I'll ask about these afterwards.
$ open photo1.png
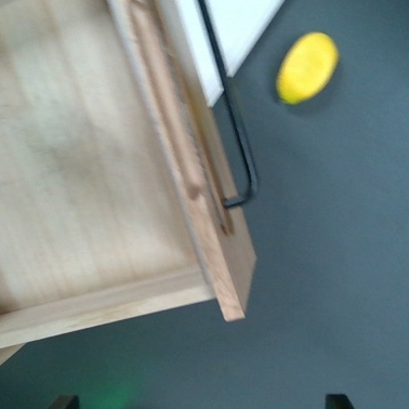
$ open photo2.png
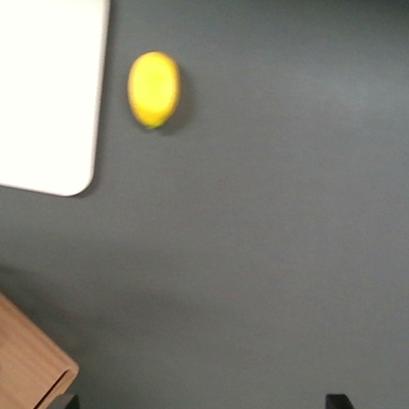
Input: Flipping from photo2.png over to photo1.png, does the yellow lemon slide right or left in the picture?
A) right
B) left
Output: A
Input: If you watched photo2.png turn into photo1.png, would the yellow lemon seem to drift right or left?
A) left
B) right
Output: B
